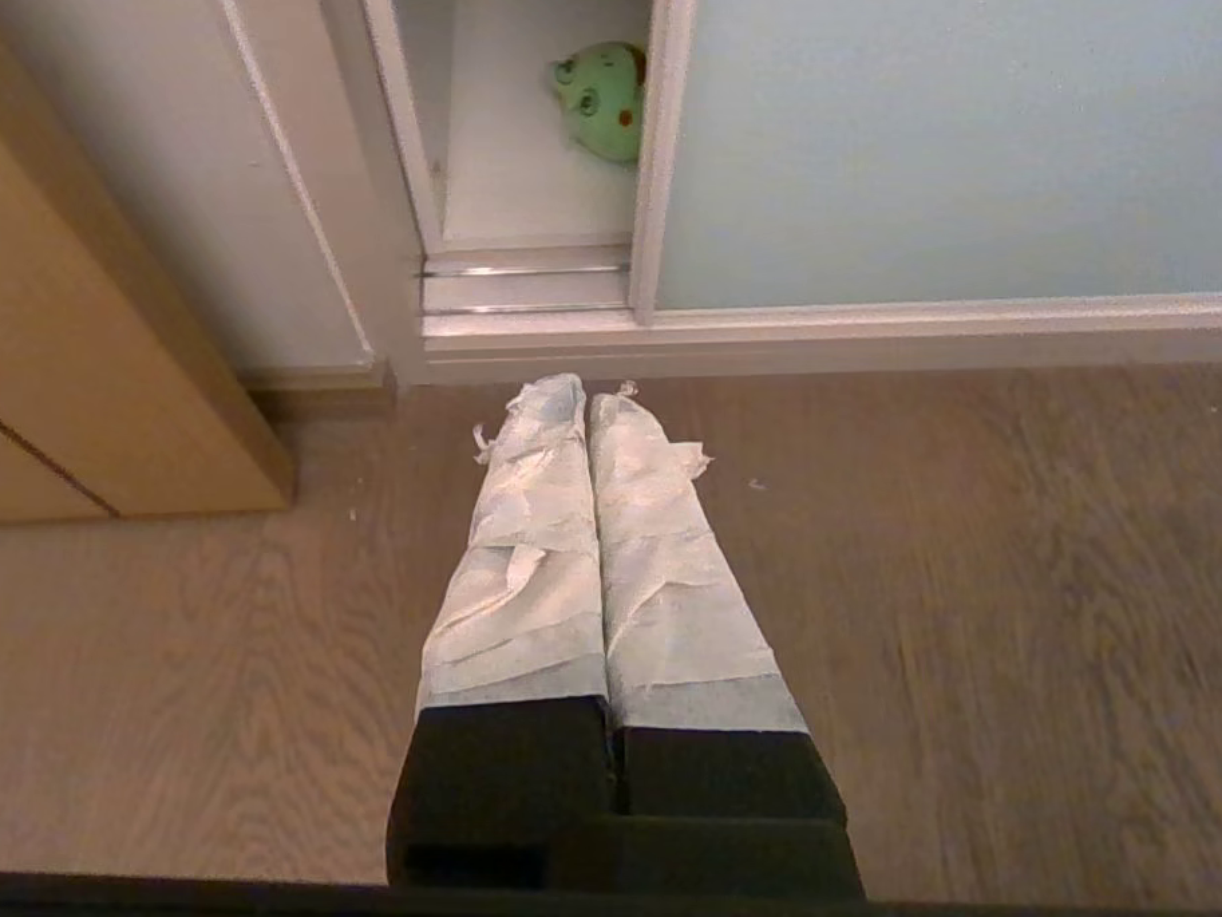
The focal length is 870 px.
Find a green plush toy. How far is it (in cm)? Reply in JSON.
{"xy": [604, 98], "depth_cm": 77.2}
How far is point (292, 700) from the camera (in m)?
0.73
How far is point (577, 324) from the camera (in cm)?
78.8
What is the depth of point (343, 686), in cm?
73.6
